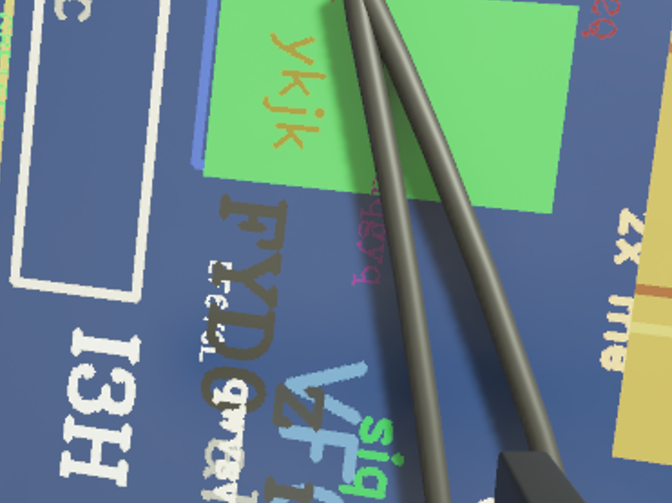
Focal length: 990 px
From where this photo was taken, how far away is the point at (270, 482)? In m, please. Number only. 0.204
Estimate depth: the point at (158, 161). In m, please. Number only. 0.202
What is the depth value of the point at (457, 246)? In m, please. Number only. 0.198
